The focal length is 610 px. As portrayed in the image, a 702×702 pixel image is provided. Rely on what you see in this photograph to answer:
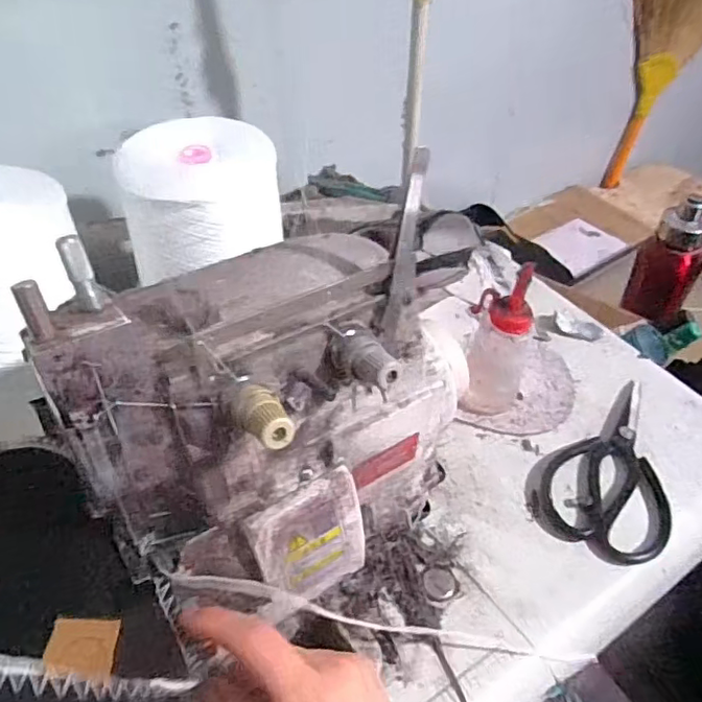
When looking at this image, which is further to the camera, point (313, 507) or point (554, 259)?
point (554, 259)

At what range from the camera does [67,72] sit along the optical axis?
0.643 m

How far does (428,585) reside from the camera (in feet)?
1.419

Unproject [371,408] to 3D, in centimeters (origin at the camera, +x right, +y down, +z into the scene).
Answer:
(1.3, 3.5, 37.3)

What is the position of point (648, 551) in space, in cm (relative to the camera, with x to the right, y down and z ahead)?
(22.2, 14.9, 45.5)

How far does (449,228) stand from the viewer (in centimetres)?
67.2

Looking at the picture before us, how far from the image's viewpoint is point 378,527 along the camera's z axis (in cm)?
44.6

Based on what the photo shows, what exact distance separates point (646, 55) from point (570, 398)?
89.5cm

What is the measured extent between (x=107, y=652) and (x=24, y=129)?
1.873 ft

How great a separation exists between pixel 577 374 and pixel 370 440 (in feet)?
0.906

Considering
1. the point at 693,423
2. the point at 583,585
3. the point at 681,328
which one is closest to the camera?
the point at 583,585

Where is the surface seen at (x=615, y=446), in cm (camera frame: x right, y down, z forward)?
(22.2, 8.0, 50.9)

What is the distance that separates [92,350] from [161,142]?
0.318m

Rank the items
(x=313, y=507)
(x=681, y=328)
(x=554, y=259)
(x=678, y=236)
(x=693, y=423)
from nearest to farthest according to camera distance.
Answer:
1. (x=313, y=507)
2. (x=693, y=423)
3. (x=681, y=328)
4. (x=678, y=236)
5. (x=554, y=259)

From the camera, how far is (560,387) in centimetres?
56.0

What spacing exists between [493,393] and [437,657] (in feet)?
0.701

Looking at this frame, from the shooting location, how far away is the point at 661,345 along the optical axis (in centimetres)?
64.7

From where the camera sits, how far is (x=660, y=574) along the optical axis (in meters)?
0.460

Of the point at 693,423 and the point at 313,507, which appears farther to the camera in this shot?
the point at 693,423

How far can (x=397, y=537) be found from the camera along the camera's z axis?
0.450 meters

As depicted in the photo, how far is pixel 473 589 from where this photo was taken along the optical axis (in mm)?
432

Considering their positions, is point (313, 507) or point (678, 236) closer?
point (313, 507)

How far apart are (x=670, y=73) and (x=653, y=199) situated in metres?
0.240
